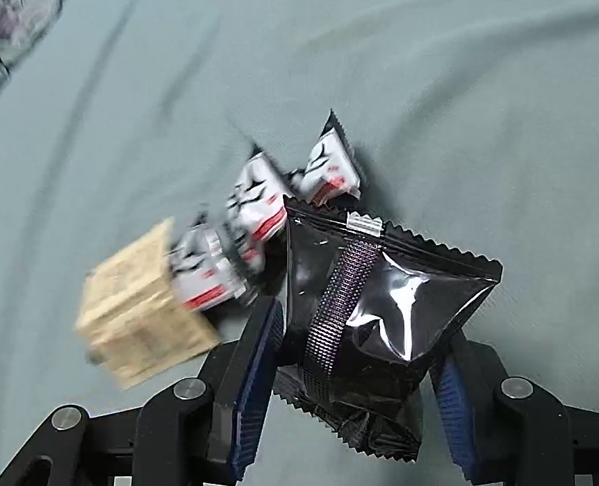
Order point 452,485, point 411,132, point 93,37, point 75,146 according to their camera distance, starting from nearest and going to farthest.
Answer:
1. point 452,485
2. point 411,132
3. point 75,146
4. point 93,37

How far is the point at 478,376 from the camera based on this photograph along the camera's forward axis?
8.3 centimetres

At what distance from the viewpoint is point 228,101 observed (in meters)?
0.279

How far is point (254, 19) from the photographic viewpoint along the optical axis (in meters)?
0.309

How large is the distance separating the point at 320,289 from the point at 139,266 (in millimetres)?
131

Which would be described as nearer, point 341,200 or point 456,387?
point 456,387

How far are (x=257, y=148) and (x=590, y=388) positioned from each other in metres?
0.216

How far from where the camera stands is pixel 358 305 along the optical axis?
97mm

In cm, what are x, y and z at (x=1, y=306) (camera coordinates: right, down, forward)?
(-25.7, 6.0, 29.9)

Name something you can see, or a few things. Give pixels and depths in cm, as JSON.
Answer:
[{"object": "tan packet", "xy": [137, 327], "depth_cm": 19.9}, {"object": "black snack packet", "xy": [381, 306], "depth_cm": 9.5}]

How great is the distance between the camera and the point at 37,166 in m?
0.352

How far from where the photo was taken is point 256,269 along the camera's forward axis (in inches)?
7.80

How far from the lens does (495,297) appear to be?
17.3 centimetres

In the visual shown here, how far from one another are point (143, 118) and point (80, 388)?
202 millimetres

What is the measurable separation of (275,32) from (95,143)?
6.79 inches

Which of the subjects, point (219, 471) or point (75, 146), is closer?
point (219, 471)

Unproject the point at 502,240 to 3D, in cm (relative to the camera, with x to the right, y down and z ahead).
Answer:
(9.2, 0.0, 18.0)

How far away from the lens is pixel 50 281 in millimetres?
283
